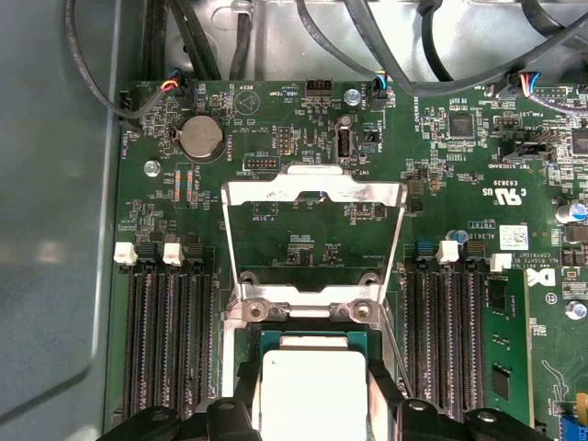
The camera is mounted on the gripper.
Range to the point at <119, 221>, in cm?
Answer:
17.0
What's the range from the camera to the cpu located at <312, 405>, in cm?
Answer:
14.0
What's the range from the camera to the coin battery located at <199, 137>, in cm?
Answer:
16.7
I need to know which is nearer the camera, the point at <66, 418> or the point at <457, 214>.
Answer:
point at <66, 418>
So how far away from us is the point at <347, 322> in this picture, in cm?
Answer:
15.7
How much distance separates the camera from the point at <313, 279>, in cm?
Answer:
16.6
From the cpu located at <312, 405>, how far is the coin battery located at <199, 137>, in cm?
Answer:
12.4
